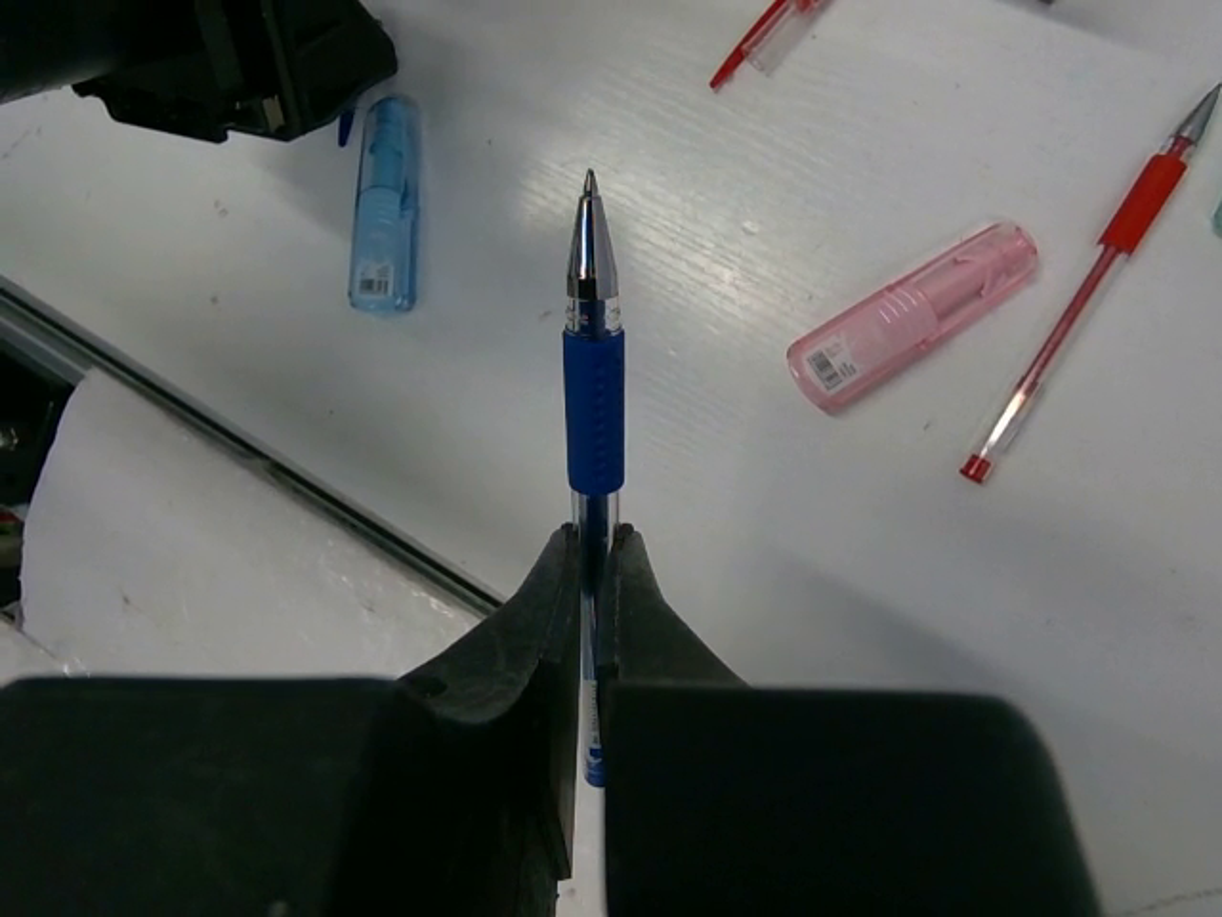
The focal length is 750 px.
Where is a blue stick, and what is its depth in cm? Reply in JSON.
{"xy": [382, 199], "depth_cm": 29.3}
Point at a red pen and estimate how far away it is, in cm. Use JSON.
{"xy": [1089, 289], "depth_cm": 23.5}
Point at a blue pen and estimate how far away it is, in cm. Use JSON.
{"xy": [592, 381], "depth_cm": 12.6}
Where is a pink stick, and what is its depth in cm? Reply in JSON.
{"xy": [915, 316], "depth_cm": 24.4}
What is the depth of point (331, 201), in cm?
31.4
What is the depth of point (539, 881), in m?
0.07
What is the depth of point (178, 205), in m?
0.34
